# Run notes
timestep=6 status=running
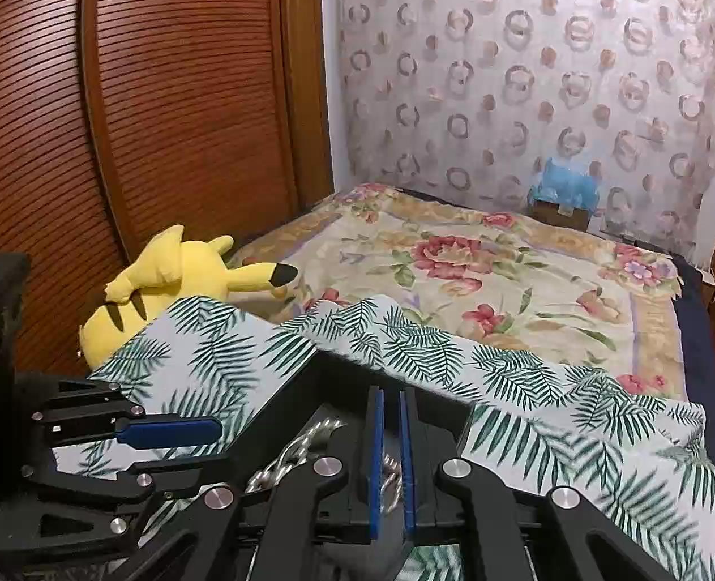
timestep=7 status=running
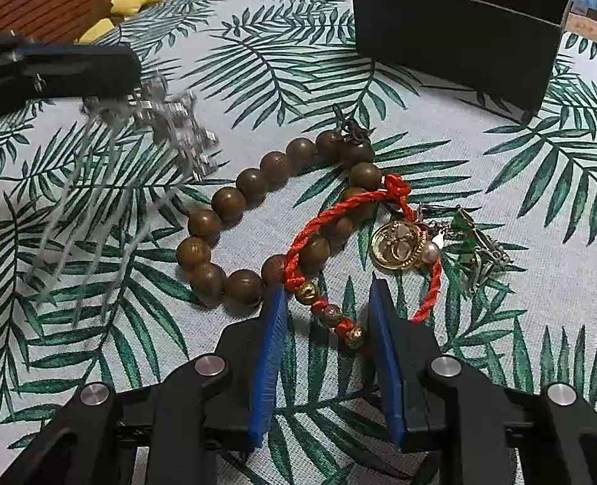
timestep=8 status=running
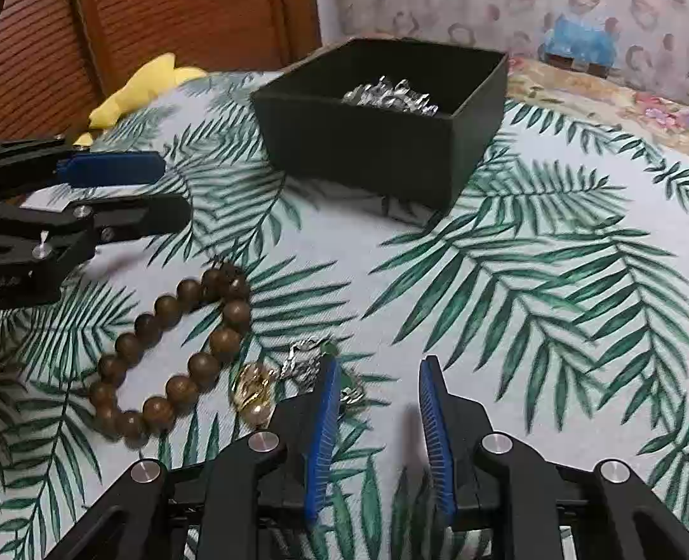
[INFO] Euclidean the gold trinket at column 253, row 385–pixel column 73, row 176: 0.14m
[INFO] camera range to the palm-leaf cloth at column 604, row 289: 0.15m
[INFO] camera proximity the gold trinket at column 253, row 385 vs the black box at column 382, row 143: The gold trinket
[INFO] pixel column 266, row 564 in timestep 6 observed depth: 0.05m
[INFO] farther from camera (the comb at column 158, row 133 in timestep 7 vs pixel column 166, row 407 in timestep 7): The comb at column 158, row 133 in timestep 7
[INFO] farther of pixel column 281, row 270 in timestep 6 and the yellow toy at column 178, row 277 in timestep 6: Pixel column 281, row 270 in timestep 6
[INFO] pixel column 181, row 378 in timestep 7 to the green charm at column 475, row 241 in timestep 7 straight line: 0.11m
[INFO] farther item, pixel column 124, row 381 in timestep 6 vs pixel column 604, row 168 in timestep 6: Pixel column 604, row 168 in timestep 6
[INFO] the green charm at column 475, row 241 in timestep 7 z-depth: 0.14m
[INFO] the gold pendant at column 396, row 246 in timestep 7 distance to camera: 0.14m
